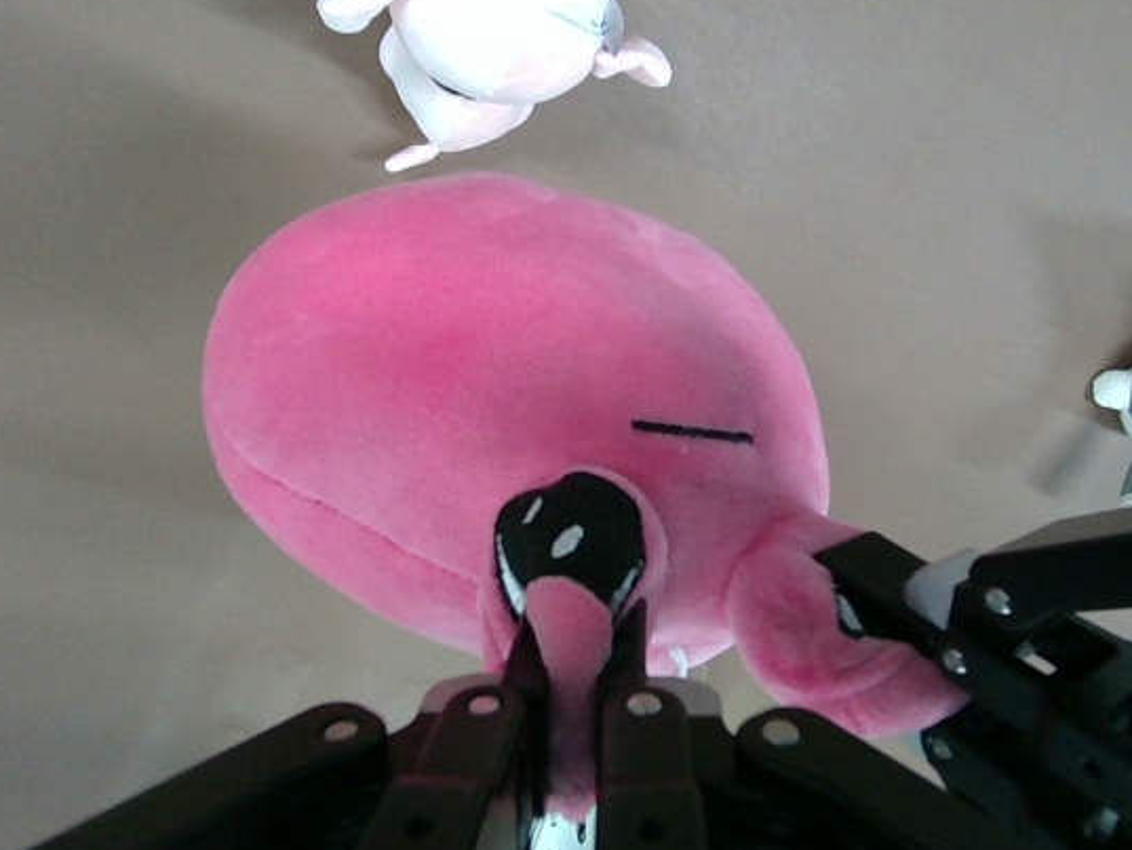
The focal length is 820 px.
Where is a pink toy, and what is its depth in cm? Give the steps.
Location: (498, 399)
Endpoints: (353, 596), (806, 380)
Size in the image = sqrt((806 - 353)^2 + (596 - 380)^2) = 502 px
Real size ≈ 12.3 cm
Distance from the camera = focal length * real size / size in the image = 820 * 12.3 / 502 = 20.1 cm
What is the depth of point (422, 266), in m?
0.205
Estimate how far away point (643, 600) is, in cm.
15.7
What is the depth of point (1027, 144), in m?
0.676
